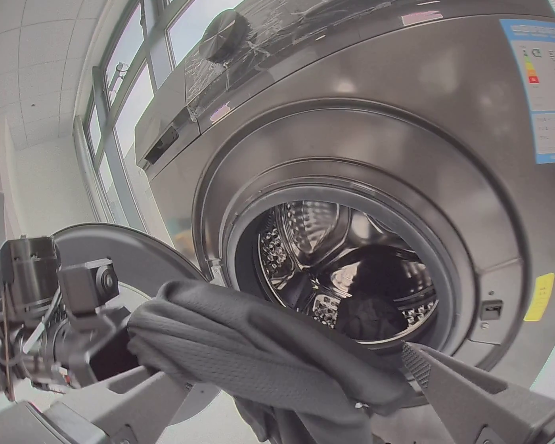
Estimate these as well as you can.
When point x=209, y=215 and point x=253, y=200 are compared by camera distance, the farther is point x=209, y=215.
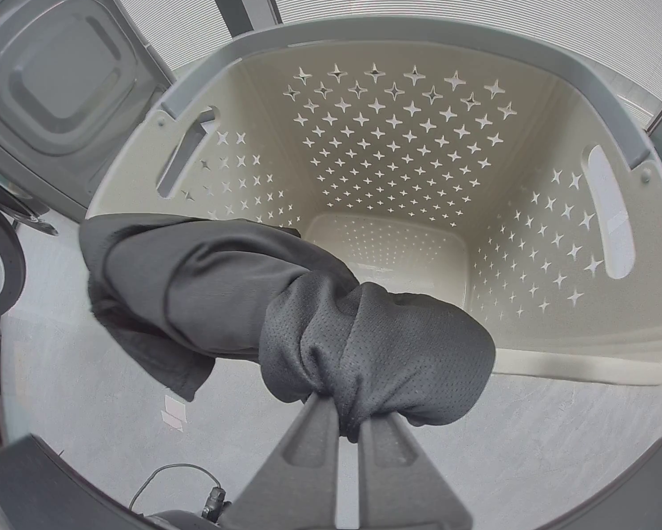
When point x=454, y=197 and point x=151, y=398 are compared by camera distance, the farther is point x=151, y=398.
